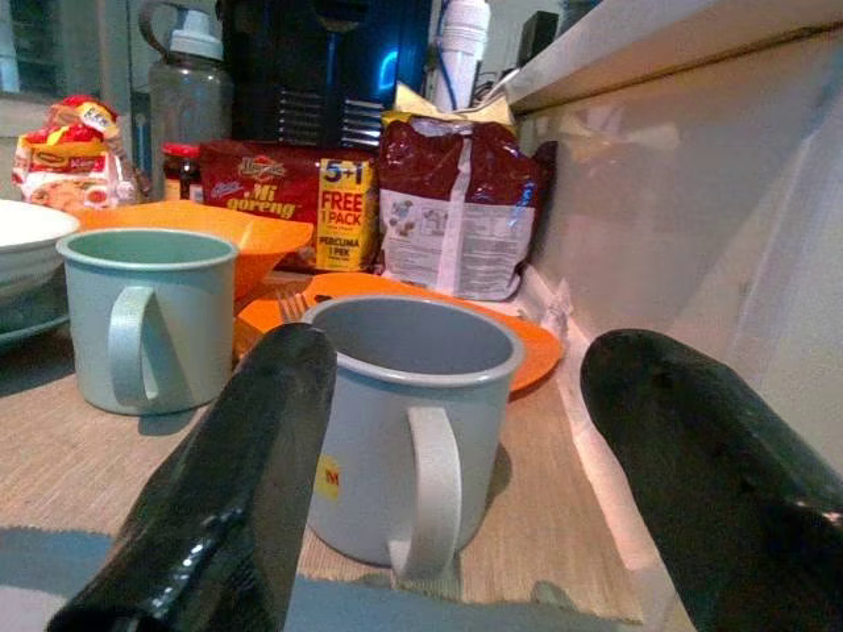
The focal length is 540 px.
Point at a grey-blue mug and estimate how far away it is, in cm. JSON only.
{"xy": [402, 441], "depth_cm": 17.0}
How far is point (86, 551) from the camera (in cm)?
18.4
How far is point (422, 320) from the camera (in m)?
0.23
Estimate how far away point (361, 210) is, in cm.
51.3
